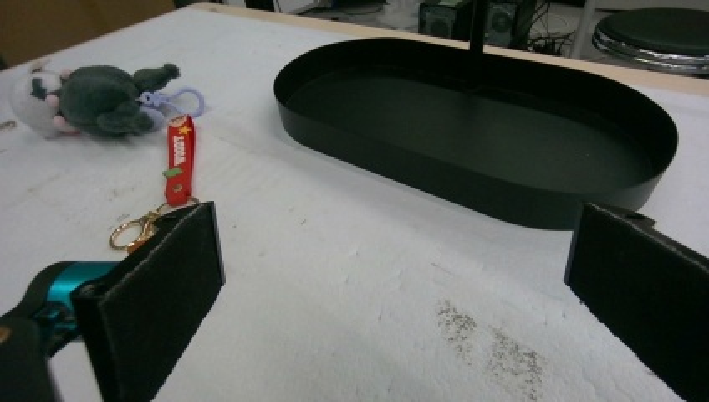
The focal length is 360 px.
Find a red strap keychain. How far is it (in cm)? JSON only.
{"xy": [179, 158], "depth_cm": 28.0}
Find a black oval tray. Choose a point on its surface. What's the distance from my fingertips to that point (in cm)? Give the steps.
Where the fingertips would meet: at (382, 221), depth ≈ 11.2 cm
Black oval tray: at (418, 168), depth ≈ 22.9 cm
Forward = object depth − fingertip depth = 22.9 − 11.2 = 11.7 cm
Right of the fingertips ≈ 3.2 cm
Down from the fingertips ≈ -2.7 cm
Straight-line distance = √(forward² + right² + down²) = √(11.7² + 3.2² + (-2.7)²) = 12.4 cm
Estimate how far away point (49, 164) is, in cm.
30.4
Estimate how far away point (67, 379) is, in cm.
17.0
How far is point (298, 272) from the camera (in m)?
0.20
